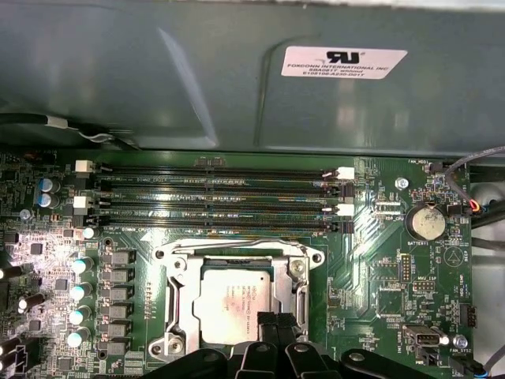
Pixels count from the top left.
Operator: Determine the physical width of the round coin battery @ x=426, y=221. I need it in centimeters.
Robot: 2.3 cm
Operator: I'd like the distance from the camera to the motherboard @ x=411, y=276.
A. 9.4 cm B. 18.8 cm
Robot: B
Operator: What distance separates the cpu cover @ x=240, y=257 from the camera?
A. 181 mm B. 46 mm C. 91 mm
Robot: A
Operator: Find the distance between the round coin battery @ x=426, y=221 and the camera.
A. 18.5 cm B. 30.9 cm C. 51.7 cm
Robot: A
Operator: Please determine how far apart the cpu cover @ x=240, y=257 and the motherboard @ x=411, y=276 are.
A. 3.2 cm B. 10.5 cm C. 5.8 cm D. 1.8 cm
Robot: B
